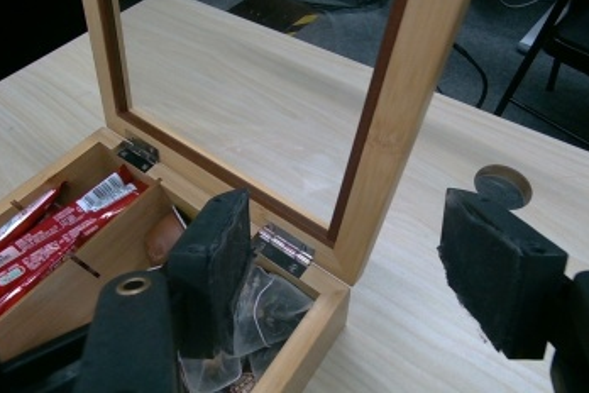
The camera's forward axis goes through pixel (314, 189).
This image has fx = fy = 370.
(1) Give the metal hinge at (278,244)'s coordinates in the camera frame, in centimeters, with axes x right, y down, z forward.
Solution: -2.2, 3.4, 22.3
